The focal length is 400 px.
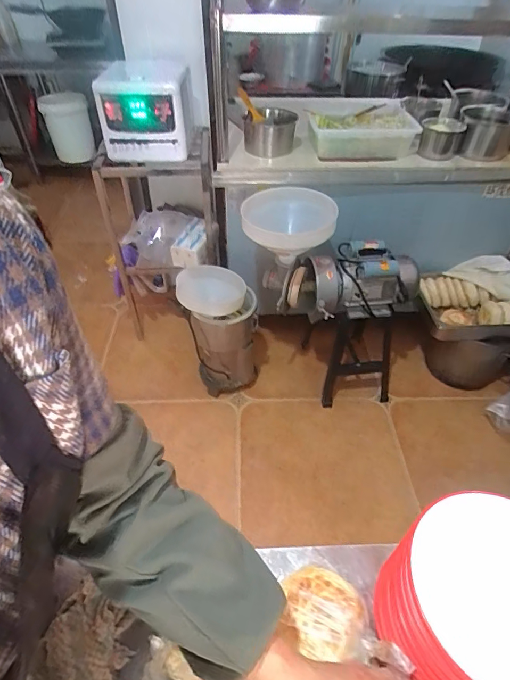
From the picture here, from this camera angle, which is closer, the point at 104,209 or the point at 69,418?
the point at 69,418

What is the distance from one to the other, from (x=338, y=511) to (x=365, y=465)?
210 millimetres

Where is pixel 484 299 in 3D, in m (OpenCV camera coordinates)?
(0.897, -0.157, 1.584)

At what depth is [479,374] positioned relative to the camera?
1682 mm

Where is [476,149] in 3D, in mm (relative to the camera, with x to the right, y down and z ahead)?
(824, -709, 1505)

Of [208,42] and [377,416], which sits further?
[377,416]

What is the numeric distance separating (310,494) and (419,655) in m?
1.097

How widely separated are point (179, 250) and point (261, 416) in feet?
2.450

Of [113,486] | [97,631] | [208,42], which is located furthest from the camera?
[208,42]

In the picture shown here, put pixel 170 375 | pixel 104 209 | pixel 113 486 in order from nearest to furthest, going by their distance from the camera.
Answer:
pixel 113 486
pixel 104 209
pixel 170 375

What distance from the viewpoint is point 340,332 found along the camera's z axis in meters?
1.796

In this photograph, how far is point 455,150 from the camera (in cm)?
152.6

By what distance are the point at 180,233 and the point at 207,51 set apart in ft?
2.093

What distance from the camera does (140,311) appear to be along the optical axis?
2003 mm

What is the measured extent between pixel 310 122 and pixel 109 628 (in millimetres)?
1499

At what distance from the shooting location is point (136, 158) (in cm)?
135.0

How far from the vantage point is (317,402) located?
1688mm

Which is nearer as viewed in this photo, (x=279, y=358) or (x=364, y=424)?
(x=364, y=424)

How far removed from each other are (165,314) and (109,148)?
86.4cm

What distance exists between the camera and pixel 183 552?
337 millimetres

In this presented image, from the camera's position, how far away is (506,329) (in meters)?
1.481

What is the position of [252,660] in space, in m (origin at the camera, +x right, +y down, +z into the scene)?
(-0.002, 0.239, 0.302)

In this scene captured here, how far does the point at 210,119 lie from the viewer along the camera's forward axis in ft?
4.982
